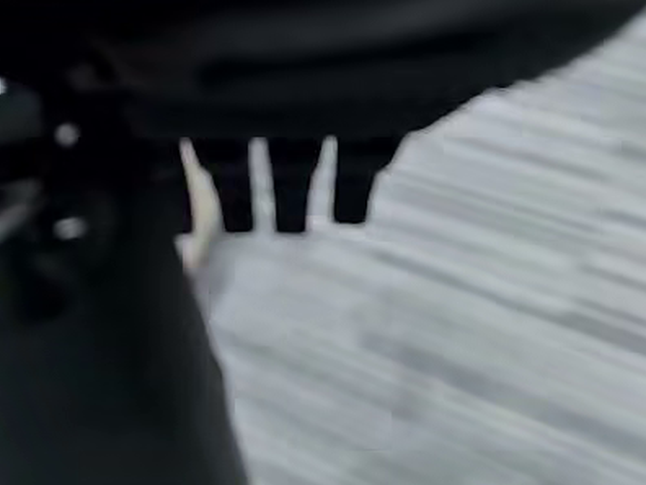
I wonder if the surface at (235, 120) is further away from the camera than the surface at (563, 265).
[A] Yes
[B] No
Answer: [B] No
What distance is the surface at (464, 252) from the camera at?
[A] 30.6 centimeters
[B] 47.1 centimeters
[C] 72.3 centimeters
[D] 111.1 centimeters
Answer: [C] 72.3 centimeters
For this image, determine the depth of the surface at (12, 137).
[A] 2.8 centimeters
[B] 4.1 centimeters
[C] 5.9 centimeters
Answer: [C] 5.9 centimeters
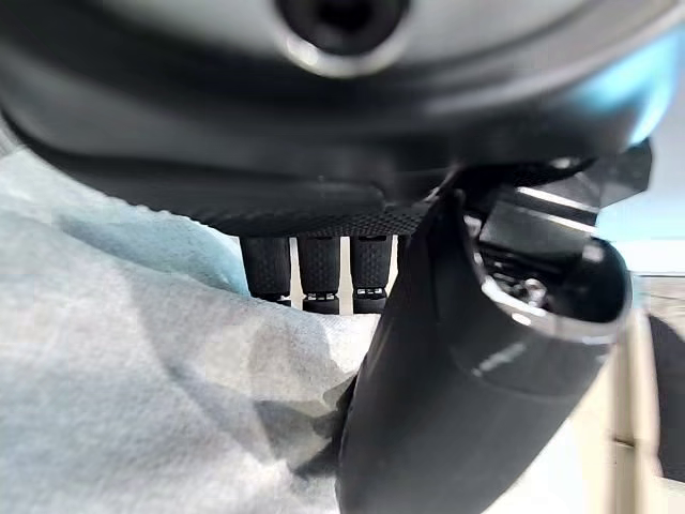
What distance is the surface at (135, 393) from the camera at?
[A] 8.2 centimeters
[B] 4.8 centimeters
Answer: [A] 8.2 centimeters
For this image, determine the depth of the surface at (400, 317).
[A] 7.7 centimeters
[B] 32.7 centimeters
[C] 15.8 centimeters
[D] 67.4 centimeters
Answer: [A] 7.7 centimeters
